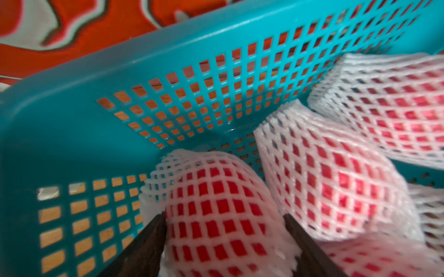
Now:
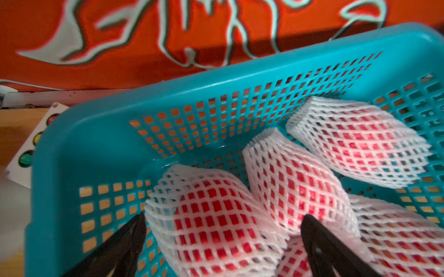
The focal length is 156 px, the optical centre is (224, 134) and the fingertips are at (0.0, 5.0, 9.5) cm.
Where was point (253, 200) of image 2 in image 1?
[267, 196]
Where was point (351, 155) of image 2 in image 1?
[408, 129]
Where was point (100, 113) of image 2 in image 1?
[49, 89]
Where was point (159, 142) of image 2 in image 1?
[148, 128]
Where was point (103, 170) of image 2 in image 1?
[75, 164]
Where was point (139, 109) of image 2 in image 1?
[104, 82]
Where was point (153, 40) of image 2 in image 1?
[135, 5]
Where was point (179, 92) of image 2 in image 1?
[153, 53]
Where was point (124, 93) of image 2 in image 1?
[77, 60]
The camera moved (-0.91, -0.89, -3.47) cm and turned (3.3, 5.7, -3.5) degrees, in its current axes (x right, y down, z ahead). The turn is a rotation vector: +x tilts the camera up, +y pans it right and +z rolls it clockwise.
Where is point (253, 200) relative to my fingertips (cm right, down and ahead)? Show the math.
Match in image 1: (267, 196)
Lens distortion: small
Without the rotation = (267, 196) rotated by (-3.3, -5.7, 3.5) degrees = (247, 207)
Parallax in y = 207 - 200 = 7 px, too small to triangulate
Estimated depth ~ 13.8 cm
Right of the camera ~ 2.5 cm
Down from the camera ~ 5.5 cm
Offset = (right, down, depth) - fingertips = (2.5, 5.5, 13.8) - (0.0, 5.0, 9.5) = (2.5, 0.5, 4.3) cm
Between the fingers? no
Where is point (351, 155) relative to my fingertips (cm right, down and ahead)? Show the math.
Match in image 1: (408, 129)
Lens distortion: small
Without the rotation = (408, 129) rotated by (-3.3, -5.7, 3.5) degrees = (375, 148)
Parallax in x = 375 - 351 = 24 px
Pixels from centre = 375 - 224 = 151 px
Depth = (focal length * move right - pixels from centre * move ahead) / parallax = (156 * (-0.91) - 151 * (-3.47)) / 24 = (-141.96 - (-523.97)) / 24 = 382.01 / 24 = 15.9 cm
Right of the camera = (x - centre x) * depth / focal length = (351 - 224) * 15.9 / 156 = 12.9 cm
Down from the camera = (y - centre y) * depth / focal length = (155 - 134) * 15.9 / 156 = 2.1 cm
Offset = (right, down, depth) - fingertips = (12.9, 2.1, 15.9) - (0.0, 5.0, 9.5) = (12.9, -2.9, 6.4) cm
Between the fingers? no
